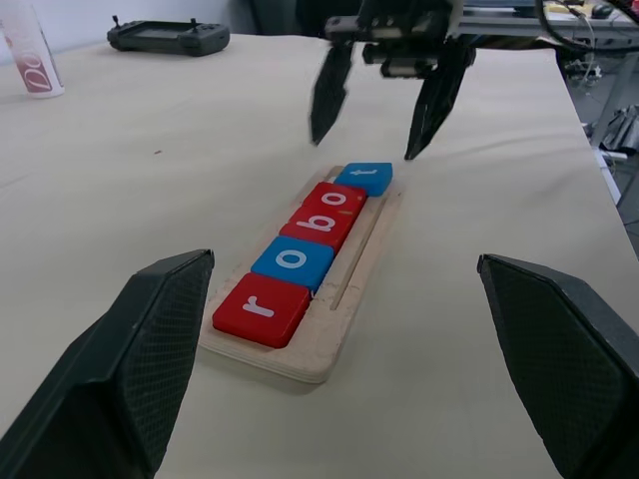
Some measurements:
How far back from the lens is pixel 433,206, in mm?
Pixel 433,206 sits about 258 millimeters away.
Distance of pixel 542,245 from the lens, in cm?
Looks like 22.7 centimeters.
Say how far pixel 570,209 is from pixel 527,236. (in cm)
Looks like 5.3 centimeters.
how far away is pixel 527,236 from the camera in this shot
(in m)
It's roughly 0.234 meters from the lens.
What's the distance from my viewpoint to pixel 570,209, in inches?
Depth: 10.2 inches.
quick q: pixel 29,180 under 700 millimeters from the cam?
Yes.
